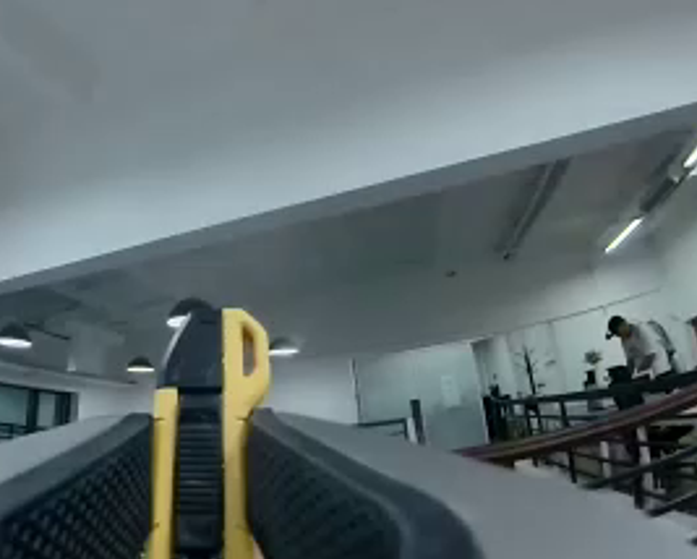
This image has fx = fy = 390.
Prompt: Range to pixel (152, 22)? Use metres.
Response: 2.159

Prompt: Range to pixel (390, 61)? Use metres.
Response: 2.052

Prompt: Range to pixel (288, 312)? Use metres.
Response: 7.800

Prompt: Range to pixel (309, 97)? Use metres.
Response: 2.063

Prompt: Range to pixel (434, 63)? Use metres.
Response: 2.004

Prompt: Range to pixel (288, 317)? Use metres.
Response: 7.789

